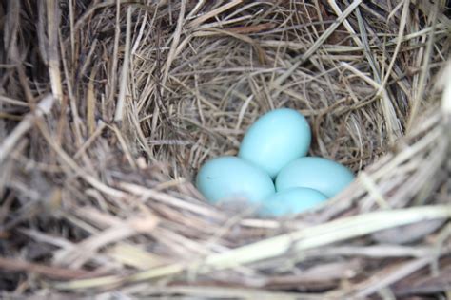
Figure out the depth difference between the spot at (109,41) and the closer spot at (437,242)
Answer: 2.2 inches
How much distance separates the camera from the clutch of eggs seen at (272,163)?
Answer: 9.2 inches
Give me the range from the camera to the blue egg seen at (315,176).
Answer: 8.7 inches
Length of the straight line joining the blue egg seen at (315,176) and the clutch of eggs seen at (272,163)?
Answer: 0.6 inches
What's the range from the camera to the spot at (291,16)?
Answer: 9.5 inches
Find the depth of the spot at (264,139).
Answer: 9.1 inches
